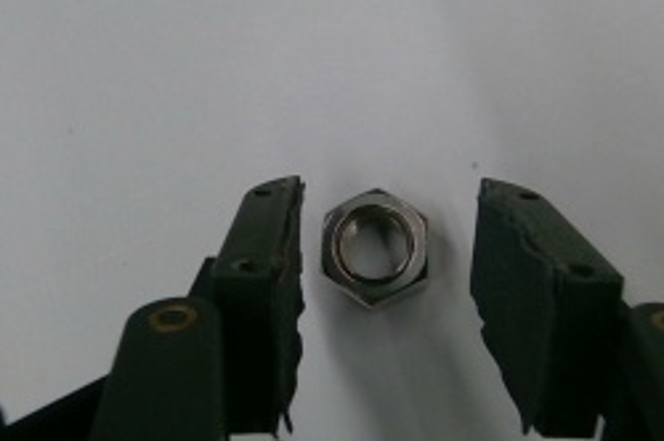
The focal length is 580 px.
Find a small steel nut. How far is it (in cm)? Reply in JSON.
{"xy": [375, 211], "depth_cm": 11.6}
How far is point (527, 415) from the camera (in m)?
0.07
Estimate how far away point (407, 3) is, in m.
0.14
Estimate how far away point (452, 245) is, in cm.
12.0
